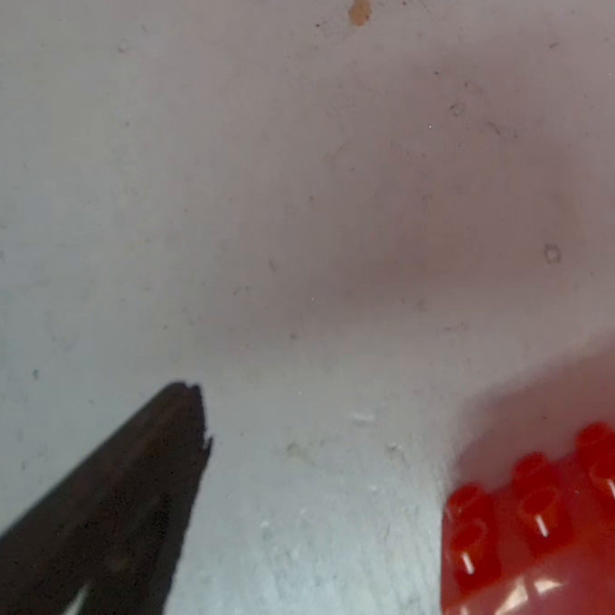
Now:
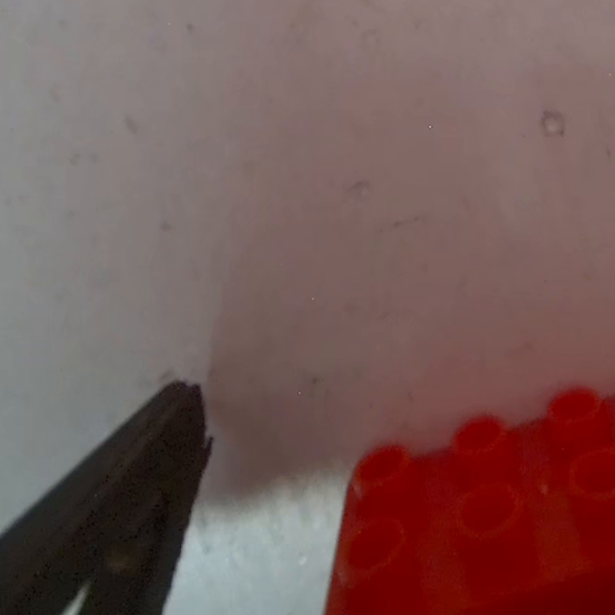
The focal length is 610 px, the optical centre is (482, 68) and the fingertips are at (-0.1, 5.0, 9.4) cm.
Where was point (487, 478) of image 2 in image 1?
[536, 486]
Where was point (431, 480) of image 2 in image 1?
[499, 500]
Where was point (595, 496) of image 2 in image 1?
[607, 479]
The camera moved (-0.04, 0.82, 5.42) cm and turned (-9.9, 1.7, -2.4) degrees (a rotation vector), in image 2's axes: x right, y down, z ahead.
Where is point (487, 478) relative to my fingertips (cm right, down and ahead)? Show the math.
Same point in image 1: (536, 486)
Lens distortion: small, but non-square pixels can throw off triangulation
Estimated depth ≈ 9.3 cm
Right of the camera ≈ 0.1 cm
Down from the camera ≈ 5.9 cm
From the fingertips = (right, down, depth) - fingertips = (0.1, 5.9, 9.3) - (-0.1, 5.0, 9.4) = (0.2, 0.9, -0.1) cm
Between the fingers? yes
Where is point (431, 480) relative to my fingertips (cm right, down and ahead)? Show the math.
Same point in image 1: (499, 500)
Lens distortion: small, but non-square pixels can throw off triangulation
Estimated depth ≈ 9.7 cm
Right of the camera ≈ -0.8 cm
Down from the camera ≈ 6.2 cm
From the fingertips = (right, down, depth) - fingertips = (-0.8, 6.2, 9.7) - (-0.1, 5.0, 9.4) = (-0.7, 1.2, 0.3) cm
Between the fingers? maybe
